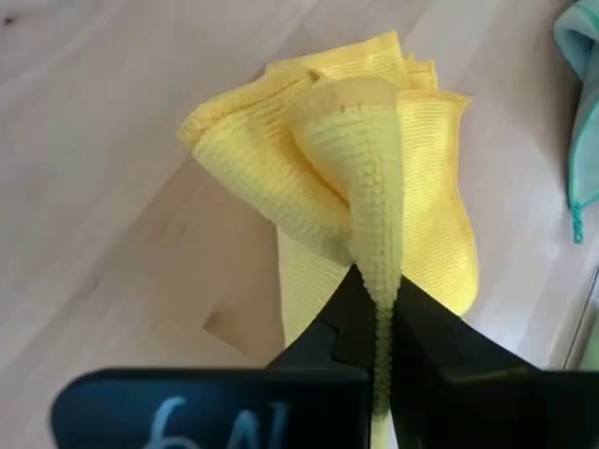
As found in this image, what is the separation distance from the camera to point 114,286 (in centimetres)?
14.8

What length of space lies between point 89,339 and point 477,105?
25.0 centimetres

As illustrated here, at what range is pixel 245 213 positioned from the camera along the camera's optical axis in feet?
0.57

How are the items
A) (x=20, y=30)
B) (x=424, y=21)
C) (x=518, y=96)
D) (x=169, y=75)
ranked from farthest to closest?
(x=518, y=96)
(x=424, y=21)
(x=169, y=75)
(x=20, y=30)

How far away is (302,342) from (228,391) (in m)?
0.03

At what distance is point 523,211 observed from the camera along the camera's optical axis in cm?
30.3

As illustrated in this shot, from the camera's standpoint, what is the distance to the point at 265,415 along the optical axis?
0.115ft

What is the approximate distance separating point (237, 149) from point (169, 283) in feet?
0.25

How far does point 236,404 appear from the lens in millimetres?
35

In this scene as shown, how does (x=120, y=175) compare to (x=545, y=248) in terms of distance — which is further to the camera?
(x=545, y=248)

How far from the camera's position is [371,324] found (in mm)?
74

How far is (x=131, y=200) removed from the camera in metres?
0.15

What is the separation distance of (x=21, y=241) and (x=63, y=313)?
27 mm

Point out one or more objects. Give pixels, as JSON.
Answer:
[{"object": "yellow towel", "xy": [352, 198]}]

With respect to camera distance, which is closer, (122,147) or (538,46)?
(122,147)

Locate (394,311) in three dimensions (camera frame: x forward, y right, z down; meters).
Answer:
(0.080, 0.019, 0.017)

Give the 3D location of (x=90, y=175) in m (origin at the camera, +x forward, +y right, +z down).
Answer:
(0.141, -0.070, -0.017)

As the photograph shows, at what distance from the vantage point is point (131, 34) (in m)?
0.14
